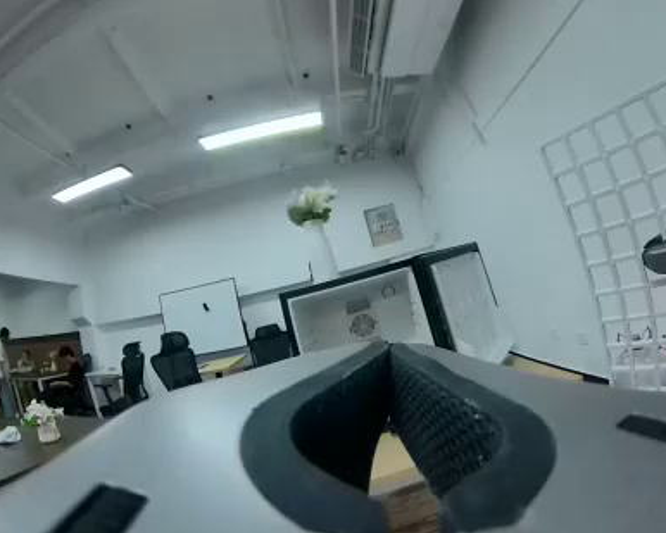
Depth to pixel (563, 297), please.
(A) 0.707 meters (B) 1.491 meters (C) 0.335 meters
B
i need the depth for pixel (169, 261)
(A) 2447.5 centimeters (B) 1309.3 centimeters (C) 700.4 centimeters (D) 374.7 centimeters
D
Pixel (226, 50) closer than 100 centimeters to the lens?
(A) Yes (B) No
B
